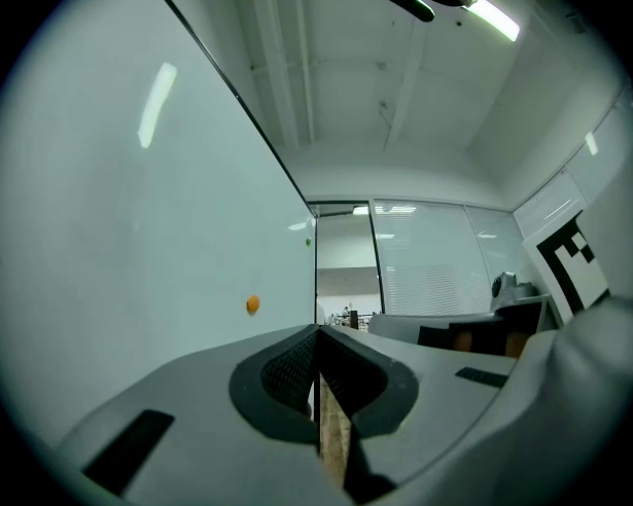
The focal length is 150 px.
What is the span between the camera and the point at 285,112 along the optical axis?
1.349m

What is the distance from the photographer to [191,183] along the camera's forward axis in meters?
0.166

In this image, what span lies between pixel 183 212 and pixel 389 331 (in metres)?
0.255

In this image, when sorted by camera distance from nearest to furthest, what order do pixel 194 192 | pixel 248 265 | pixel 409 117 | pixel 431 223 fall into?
pixel 194 192, pixel 248 265, pixel 431 223, pixel 409 117

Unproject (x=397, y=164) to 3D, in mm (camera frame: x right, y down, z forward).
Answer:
(1034, -1131, 1676)

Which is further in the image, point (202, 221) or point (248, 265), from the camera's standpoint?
point (248, 265)

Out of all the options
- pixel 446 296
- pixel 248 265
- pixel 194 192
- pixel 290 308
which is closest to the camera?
pixel 194 192

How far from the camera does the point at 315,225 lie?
71.5 cm

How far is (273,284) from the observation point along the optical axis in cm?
34.3

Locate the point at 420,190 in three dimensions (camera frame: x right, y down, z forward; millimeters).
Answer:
(1218, -727, 1545)

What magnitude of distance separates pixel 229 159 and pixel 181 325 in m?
0.268

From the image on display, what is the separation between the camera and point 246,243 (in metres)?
0.272

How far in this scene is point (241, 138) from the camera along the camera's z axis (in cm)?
25.8

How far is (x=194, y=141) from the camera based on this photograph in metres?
0.159

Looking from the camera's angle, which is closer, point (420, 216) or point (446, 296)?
point (446, 296)

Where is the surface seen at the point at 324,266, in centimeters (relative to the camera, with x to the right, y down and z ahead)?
(16.8, 28.5, 315.6)

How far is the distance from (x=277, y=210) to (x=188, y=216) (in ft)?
0.796

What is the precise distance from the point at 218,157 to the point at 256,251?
0.184 m

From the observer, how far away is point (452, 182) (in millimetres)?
1576

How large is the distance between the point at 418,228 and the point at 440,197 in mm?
641

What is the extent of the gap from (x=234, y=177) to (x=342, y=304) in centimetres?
352.5

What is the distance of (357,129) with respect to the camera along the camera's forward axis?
1.790m

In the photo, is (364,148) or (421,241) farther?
(364,148)
